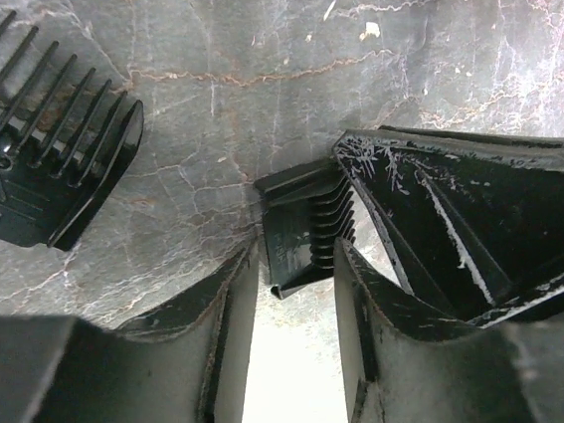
Query: Which way does the larger toothed guard near [50, 170] slide in the picture if it's pulled away from the small black comb guard near [308, 232], right or left?
Result: left
Query: If this photo were rotated 90 degrees counterclockwise, would the larger toothed guard near [50, 170] end up below or above the small black comb guard near [308, 232]?
Result: below
